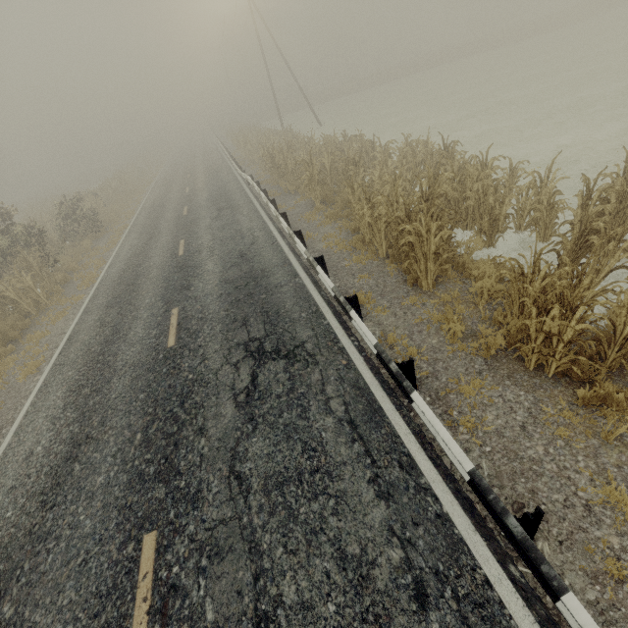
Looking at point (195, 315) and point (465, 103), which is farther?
point (465, 103)

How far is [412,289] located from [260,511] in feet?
17.1

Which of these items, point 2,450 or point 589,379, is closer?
point 589,379

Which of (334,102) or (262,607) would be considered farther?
(334,102)

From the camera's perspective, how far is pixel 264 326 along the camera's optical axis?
7.11m

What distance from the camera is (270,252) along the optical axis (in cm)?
1025

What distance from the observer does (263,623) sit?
315 centimetres

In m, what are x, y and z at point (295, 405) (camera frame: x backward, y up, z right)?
(-5.17, -1.51, -0.30)

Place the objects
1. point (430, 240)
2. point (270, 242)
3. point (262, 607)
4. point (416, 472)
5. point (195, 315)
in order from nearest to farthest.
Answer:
point (262, 607) < point (416, 472) < point (430, 240) < point (195, 315) < point (270, 242)

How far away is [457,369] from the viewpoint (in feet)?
16.9

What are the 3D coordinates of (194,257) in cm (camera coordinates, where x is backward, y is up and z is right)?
(-1150, 207, -437)

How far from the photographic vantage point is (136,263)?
12859 millimetres

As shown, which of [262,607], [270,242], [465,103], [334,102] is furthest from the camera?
[334,102]

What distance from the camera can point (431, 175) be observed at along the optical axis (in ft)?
24.4

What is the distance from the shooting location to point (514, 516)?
2.68 meters

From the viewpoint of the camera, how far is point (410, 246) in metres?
6.96

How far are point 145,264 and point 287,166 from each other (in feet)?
26.6

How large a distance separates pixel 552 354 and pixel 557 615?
2910 mm

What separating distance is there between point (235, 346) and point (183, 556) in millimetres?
3704

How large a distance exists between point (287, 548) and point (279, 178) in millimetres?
16632

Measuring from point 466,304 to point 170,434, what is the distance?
19.6ft

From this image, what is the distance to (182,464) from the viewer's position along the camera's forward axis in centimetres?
482

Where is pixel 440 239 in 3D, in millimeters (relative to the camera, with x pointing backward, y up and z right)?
(-7004, 1652, 2813)
